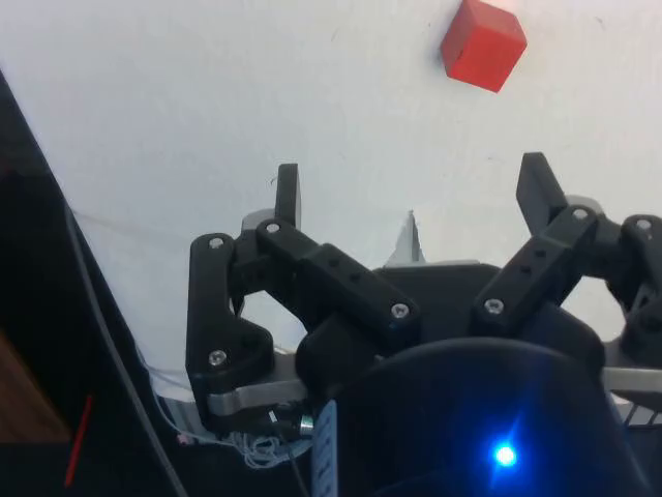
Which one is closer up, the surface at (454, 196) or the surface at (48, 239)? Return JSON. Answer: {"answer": "surface at (454, 196)"}
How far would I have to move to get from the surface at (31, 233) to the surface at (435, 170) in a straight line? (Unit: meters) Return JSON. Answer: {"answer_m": 1.44}
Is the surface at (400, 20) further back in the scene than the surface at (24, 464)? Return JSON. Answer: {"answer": false}
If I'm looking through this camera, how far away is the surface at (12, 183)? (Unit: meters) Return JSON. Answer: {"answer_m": 1.74}
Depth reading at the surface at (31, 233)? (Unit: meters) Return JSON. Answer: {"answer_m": 1.75}
